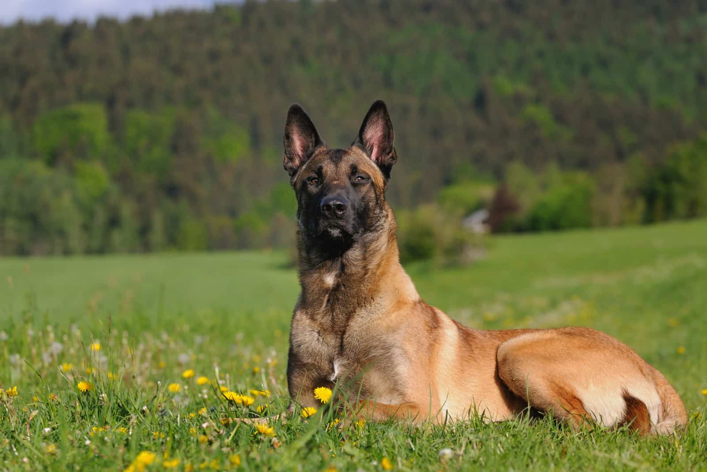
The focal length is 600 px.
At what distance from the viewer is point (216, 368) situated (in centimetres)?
486

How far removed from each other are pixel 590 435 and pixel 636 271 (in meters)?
24.3

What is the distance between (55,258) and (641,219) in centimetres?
5454

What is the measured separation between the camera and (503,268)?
111ft

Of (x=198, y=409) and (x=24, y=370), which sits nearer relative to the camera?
(x=198, y=409)

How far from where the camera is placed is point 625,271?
27.0 m

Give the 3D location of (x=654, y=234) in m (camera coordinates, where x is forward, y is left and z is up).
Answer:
(40.03, -20.02, 0.10)

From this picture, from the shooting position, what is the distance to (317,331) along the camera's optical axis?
4.15 meters

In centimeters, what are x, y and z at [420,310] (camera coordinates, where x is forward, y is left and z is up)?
(432, -48, -54)

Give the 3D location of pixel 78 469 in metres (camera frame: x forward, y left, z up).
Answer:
(2.63, 1.20, -1.02)

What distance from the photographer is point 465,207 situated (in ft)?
259

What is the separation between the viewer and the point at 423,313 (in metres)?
4.36

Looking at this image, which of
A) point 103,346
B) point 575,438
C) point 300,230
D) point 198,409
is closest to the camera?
point 575,438

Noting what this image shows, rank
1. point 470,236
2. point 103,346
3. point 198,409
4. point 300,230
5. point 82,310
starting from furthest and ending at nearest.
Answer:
point 470,236 > point 82,310 > point 103,346 > point 300,230 > point 198,409

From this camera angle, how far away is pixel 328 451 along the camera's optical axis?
2.88 meters

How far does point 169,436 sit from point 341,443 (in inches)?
33.4

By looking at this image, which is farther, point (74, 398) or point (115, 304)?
point (115, 304)

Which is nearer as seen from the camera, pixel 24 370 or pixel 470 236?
pixel 24 370

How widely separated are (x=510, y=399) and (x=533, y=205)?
68094 mm

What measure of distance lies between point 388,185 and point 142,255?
157 ft

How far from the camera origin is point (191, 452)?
2775 millimetres

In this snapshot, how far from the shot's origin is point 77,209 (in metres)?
57.2

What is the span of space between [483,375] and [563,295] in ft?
55.2
